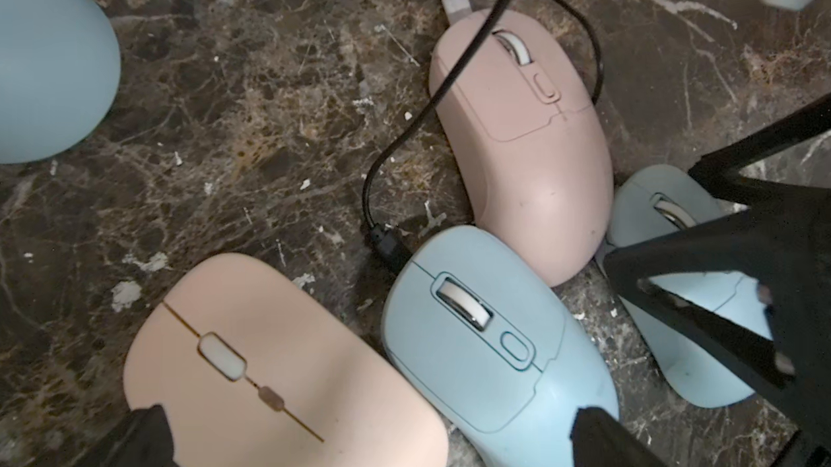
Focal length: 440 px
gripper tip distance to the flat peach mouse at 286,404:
4cm
